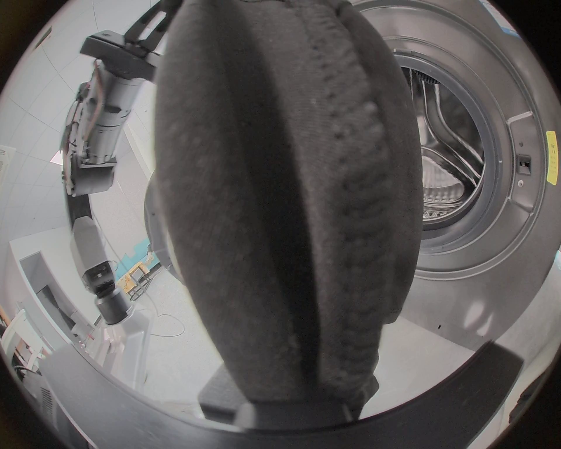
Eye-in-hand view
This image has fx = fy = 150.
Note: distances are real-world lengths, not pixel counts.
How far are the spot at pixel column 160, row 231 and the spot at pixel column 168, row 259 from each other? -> roughly 7.5 cm
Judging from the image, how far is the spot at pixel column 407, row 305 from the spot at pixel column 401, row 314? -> Looks like 7.4 cm.
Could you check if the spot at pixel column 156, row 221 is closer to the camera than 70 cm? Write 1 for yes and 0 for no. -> 1
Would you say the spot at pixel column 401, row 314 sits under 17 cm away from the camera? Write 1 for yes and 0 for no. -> 0
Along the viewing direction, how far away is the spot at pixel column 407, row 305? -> The camera is 30.4 cm from the spot at pixel column 407, row 305.
